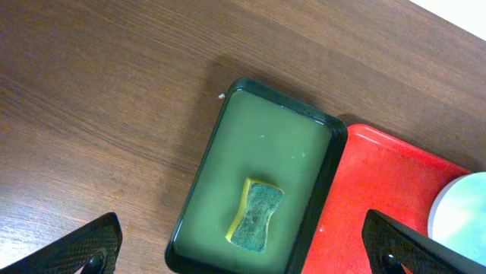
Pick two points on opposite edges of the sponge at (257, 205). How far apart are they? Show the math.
True size: about 9.3 cm
Edge pixels: (243, 247), (266, 183)
Size in pixels = sqrt((266 - 243)^2 + (247 - 183)^2) = 68 px
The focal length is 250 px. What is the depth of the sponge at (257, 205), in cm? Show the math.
Depth = focal length * true size / size in pixels = 250 * 9.3 / 68 = 34.2 cm
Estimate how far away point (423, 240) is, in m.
0.07
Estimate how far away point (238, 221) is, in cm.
34.7
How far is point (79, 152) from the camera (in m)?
0.33
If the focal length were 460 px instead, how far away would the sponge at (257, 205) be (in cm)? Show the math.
Depth = focal length * true size / size in pixels = 460 * 9.3 / 68 = 62.9 cm
